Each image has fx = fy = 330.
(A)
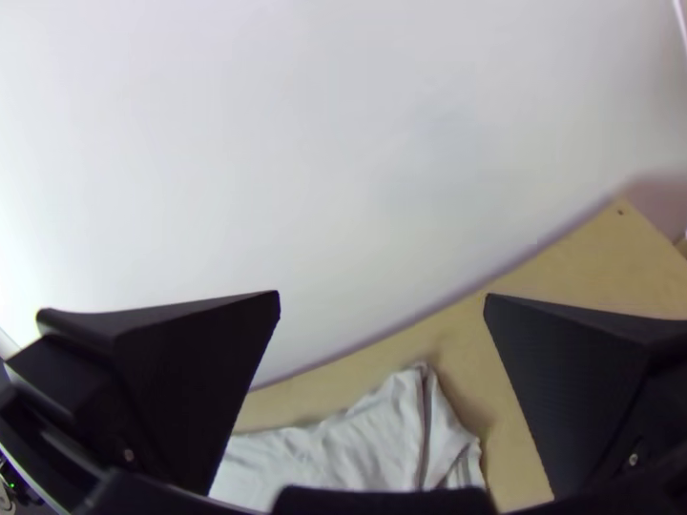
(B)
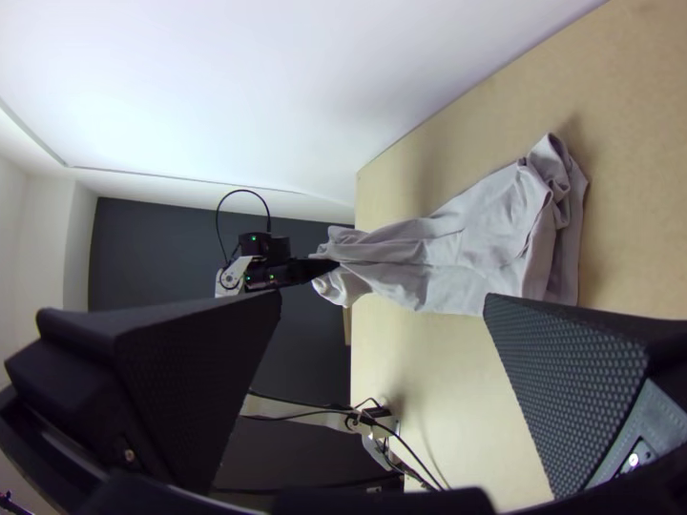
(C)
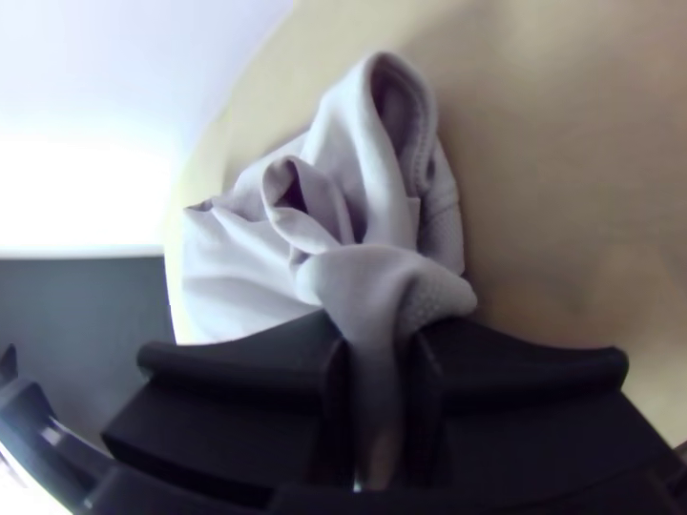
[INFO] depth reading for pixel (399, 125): 96 mm
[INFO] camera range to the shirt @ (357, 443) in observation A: 392 mm
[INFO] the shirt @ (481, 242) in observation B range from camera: 464 mm
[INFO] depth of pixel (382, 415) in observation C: 72 mm
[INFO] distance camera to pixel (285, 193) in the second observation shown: 1353 mm
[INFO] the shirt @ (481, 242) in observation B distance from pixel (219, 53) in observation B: 534 mm
